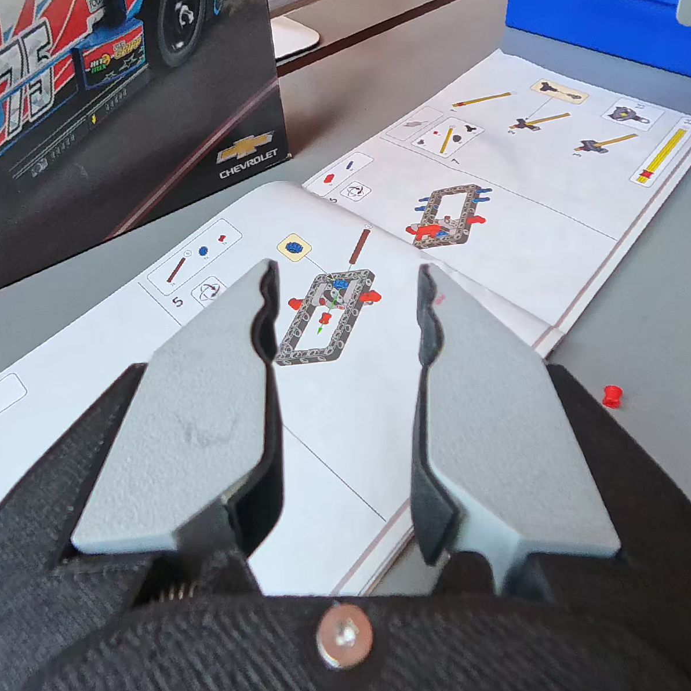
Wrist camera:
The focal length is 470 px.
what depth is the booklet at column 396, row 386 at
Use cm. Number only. 22.1
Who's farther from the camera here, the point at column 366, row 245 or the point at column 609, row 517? point at column 366, row 245
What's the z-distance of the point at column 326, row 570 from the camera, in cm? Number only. 18.1
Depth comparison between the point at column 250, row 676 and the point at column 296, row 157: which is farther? point at column 296, row 157
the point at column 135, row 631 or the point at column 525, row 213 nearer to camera point at column 135, row 631
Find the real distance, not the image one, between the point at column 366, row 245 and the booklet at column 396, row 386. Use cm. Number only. 8.9
